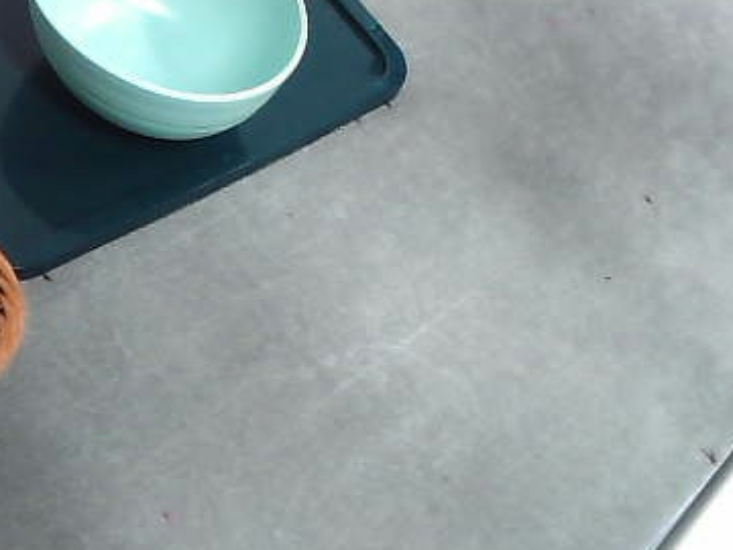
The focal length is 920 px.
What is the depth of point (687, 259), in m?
0.53
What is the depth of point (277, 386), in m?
0.40
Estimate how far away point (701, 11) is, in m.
0.65
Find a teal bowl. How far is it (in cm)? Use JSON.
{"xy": [170, 19], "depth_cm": 45.3}
